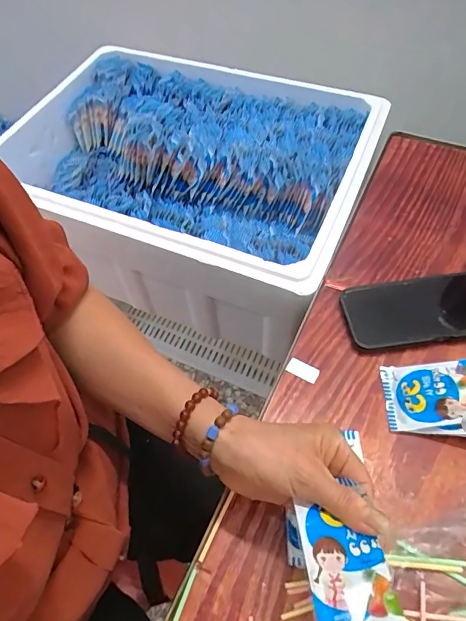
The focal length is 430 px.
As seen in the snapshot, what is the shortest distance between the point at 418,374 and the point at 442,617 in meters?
0.194

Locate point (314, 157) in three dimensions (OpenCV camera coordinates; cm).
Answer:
(12.8, -24.3, 66.7)

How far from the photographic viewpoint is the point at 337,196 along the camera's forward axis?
1.934 ft

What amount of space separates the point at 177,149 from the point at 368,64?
346 millimetres

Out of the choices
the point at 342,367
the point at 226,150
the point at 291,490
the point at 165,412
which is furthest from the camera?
the point at 226,150

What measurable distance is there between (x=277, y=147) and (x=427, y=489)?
0.527m

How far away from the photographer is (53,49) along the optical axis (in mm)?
986

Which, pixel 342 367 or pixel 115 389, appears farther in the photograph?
pixel 342 367

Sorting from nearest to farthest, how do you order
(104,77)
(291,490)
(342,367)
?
(291,490) < (342,367) < (104,77)

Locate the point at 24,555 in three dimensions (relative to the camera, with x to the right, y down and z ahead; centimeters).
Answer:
(-14.1, 16.5, 29.1)

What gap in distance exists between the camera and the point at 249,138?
27.68 inches

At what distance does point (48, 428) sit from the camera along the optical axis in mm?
285

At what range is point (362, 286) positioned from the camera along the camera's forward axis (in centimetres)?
49.7

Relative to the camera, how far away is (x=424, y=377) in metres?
0.424

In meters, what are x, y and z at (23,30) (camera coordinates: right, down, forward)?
(-0.500, -0.667, 0.972)

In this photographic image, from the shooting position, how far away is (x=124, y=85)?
30.76 inches

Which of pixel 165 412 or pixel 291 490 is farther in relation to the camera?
pixel 165 412

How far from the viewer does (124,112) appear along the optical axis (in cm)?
74.6

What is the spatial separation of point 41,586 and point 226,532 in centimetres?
14.6

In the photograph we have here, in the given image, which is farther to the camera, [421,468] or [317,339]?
[317,339]

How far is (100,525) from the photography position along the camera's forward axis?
389mm

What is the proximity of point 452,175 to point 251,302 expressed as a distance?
1.130 feet

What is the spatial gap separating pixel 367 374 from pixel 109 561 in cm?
30.1
